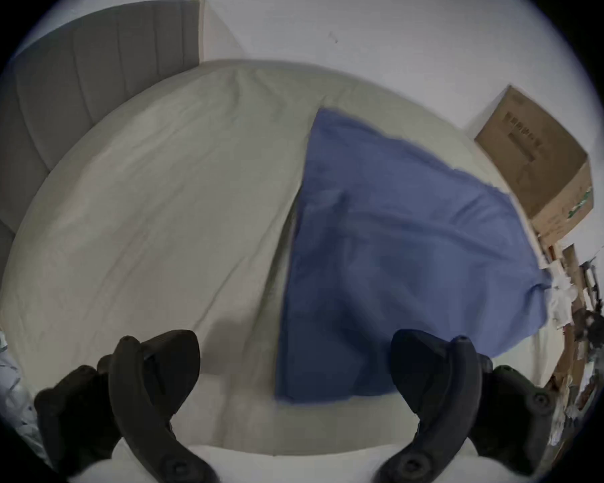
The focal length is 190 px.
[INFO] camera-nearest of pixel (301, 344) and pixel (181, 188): pixel (301, 344)
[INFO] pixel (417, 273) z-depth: 5.5 inches
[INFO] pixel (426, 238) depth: 6.3 inches
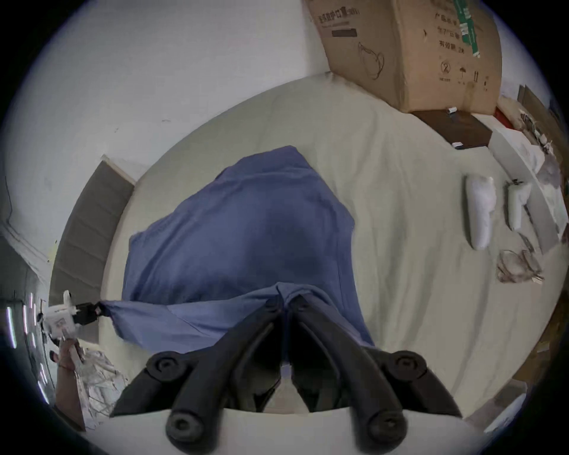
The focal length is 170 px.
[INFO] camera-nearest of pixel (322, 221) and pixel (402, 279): pixel (402, 279)
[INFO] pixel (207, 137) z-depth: 22.7 inches
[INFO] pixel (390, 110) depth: 11.7 inches
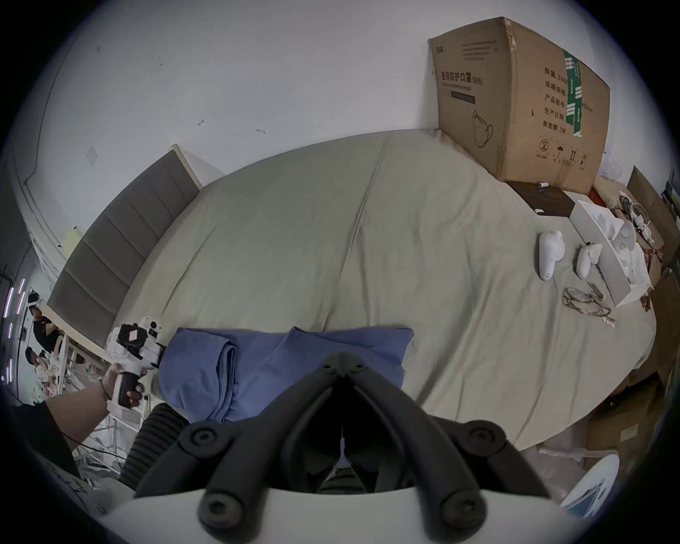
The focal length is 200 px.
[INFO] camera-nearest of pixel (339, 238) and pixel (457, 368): pixel (457, 368)
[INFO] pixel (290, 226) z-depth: 18.3 inches
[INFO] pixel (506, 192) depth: 15.1 inches
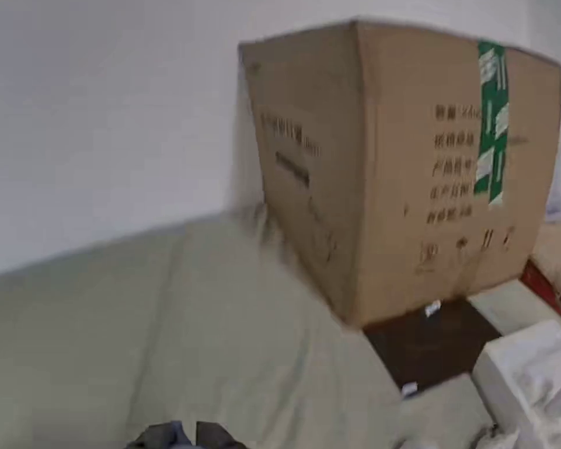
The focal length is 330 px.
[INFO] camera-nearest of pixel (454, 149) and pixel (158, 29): pixel (454, 149)
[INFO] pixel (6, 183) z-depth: 30.5 inches
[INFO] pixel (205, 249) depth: 34.7 inches
